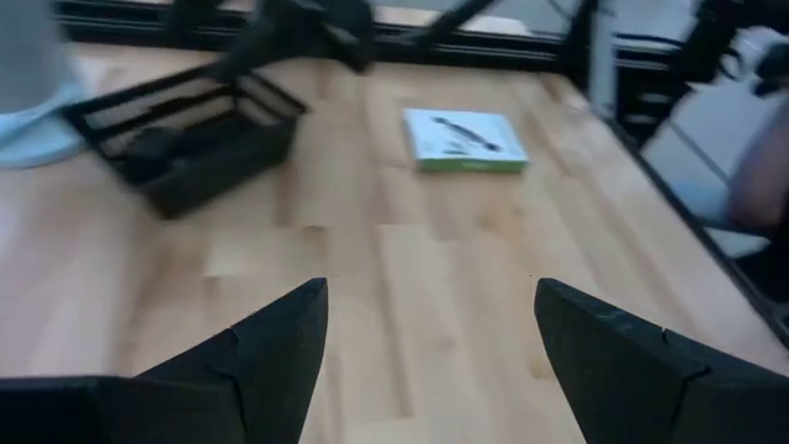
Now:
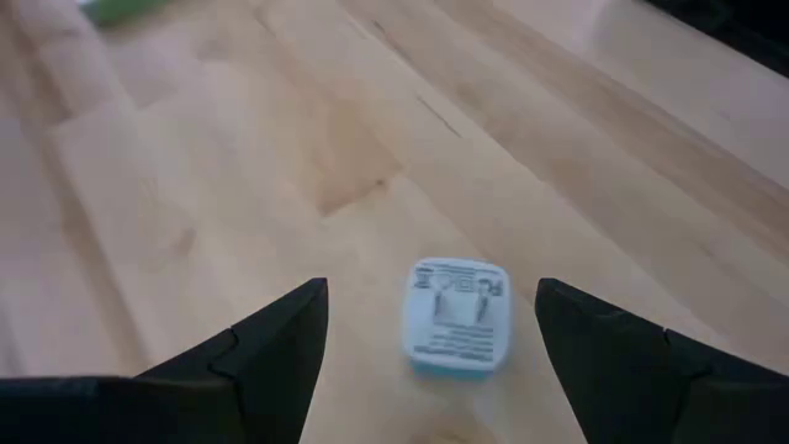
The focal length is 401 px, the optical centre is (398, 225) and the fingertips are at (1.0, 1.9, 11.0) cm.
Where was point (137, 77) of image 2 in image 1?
[436, 216]
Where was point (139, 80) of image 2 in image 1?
[437, 219]
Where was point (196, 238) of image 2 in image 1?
[454, 347]
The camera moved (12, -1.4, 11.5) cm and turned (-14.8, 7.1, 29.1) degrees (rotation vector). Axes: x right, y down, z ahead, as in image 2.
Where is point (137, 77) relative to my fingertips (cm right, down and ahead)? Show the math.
Match in image 1: (436, 216)
Lens distortion: small
With the camera's turn undone = (436, 216) rotated by (14.8, -7.1, -29.1) degrees = (352, 108)
Shift in x = 352 - 137 = 215 px
Pixels from centre = 352 - 398 = -46 px
Depth = (focal length * move right - pixels from centre * move ahead) / shift = (401 * 12 - (-46) * 11.5) / 215 = (4812 - (-529)) / 215 = 5341 / 215 = 24.8 cm
Right of the camera ≈ -16.4 cm
Down from the camera ≈ -9.3 cm
From the fingertips = (right, down, depth) - fingertips = (-16.4, -9.3, 24.8) - (1.0, 1.9, 11.0) = (-17.4, -11.2, 13.8) cm
Would closing now pinch that exact spot? no
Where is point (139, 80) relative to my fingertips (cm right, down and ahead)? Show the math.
Match in image 1: (437, 219)
Lens distortion: small
With the camera's turn undone = (437, 219) rotated by (14.8, -7.1, -29.1) degrees = (355, 111)
Shift in x = 355 - 139 = 216 px
Pixels from centre = 355 - 398 = -43 px
Depth = (focal length * move right - pixels from centre * move ahead) / shift = (401 * 12 - (-43) * 11.5) / 216 = (4812 - (-494.5)) / 216 = 5306.5 / 216 = 24.6 cm
Right of the camera ≈ -16.1 cm
Down from the camera ≈ -9.0 cm
From the fingertips = (right, down, depth) - fingertips = (-16.1, -9.0, 24.6) - (1.0, 1.9, 11.0) = (-17.1, -10.9, 13.6) cm
Would closing now pinch that exact spot? no
